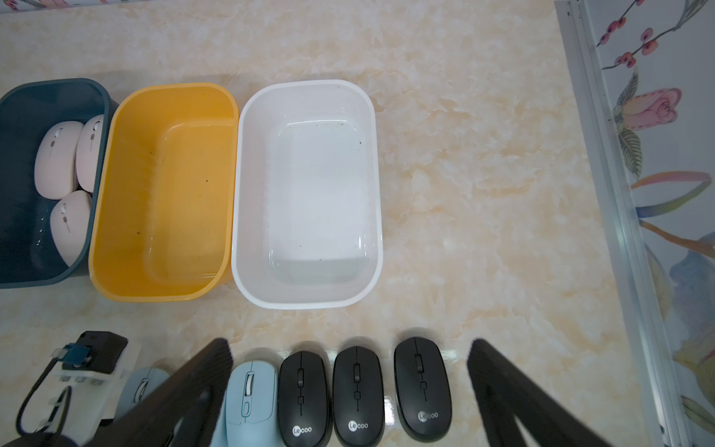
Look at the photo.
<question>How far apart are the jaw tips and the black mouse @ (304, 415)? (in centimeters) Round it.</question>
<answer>roughly 24 centimeters</answer>
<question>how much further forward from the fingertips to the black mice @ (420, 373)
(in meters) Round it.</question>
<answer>roughly 0.11 meters</answer>
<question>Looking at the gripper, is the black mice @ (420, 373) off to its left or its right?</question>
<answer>right</answer>
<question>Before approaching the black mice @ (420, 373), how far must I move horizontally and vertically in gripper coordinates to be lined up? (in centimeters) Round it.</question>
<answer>8 centimeters to the right / 18 centimeters down</answer>
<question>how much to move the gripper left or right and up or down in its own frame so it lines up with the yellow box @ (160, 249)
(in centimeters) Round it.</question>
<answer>26 centimeters to the left / 10 centimeters down</answer>
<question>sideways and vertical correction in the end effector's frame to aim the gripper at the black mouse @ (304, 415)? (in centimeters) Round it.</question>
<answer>5 centimeters to the left / 21 centimeters down</answer>
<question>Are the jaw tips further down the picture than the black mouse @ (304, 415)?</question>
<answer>no</answer>
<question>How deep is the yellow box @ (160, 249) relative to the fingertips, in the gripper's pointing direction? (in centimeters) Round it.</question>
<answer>roughly 22 centimeters</answer>
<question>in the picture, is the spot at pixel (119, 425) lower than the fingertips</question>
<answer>yes</answer>
